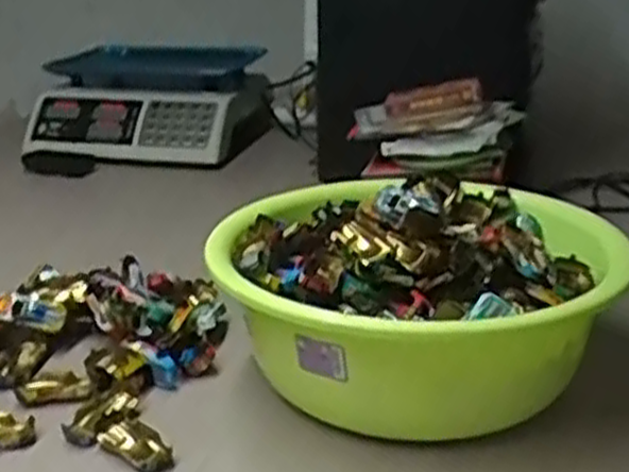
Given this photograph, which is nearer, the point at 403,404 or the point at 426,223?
the point at 403,404

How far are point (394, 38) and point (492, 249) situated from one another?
40.8cm

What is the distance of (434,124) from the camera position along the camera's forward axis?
0.993 meters

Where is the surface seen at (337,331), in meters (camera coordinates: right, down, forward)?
(0.014, 0.060, 0.539)

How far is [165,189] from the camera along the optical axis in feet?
4.297

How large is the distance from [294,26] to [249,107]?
0.698ft

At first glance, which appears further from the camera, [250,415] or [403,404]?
[250,415]

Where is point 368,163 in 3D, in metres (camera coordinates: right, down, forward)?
(0.066, -0.089, 1.046)

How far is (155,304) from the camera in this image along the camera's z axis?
0.721 m

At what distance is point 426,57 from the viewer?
1000mm

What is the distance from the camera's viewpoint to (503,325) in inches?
20.97

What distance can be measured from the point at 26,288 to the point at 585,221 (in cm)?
49.4

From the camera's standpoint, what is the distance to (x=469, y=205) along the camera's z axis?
0.726m

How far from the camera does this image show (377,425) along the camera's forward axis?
0.603 meters

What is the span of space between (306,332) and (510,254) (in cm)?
19.1

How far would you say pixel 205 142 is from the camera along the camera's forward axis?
4.362 feet

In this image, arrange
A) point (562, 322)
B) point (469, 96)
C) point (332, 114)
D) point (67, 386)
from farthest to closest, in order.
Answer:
point (332, 114), point (469, 96), point (67, 386), point (562, 322)

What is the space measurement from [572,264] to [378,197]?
167mm

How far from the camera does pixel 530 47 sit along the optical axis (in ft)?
4.027

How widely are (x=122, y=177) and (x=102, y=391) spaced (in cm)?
68.9

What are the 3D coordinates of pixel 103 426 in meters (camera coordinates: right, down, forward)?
(-0.153, 0.138, 0.617)

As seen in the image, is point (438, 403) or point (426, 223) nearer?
point (438, 403)

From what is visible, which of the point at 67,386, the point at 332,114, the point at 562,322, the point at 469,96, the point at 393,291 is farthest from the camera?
the point at 332,114
